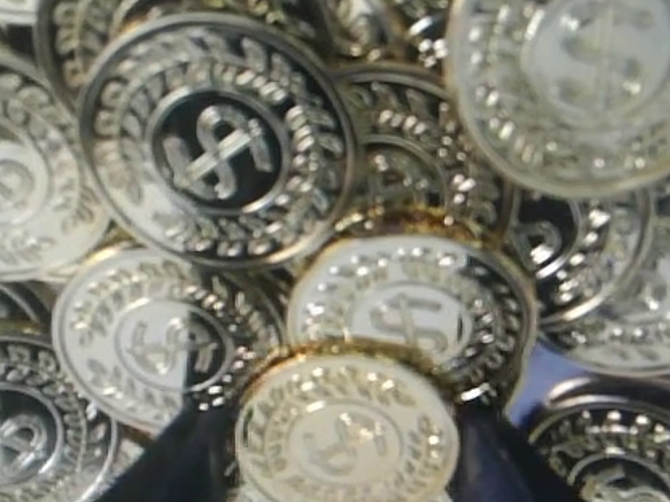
true distance pixel (617, 90) to the gold coin at (345, 435) (inches) = 2.3
true distance pixel (215, 443) to pixel (321, 197) (inches) = 1.4
true distance pixel (326, 94) to pixel (21, 21) (inches) = 1.5
true distance pixel (324, 218) to pixel (636, 420) (inches) = 2.2
pixel (321, 197) depth from viewpoint (inches) = 3.9
